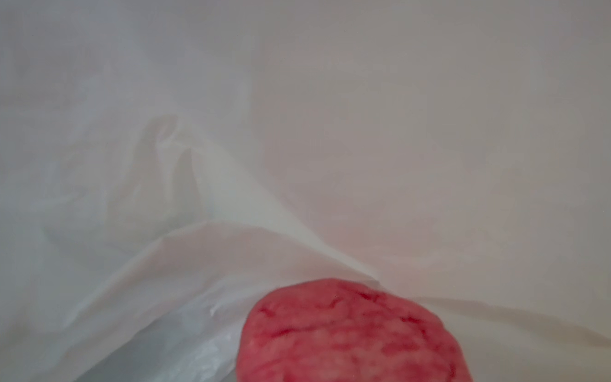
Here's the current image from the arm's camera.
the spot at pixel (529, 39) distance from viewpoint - 23.2 cm
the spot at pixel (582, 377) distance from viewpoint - 10.4 cm
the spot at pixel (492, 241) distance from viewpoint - 17.7 cm
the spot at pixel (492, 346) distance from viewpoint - 12.0 cm
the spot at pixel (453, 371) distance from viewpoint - 6.7 cm
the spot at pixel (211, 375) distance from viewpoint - 12.7 cm
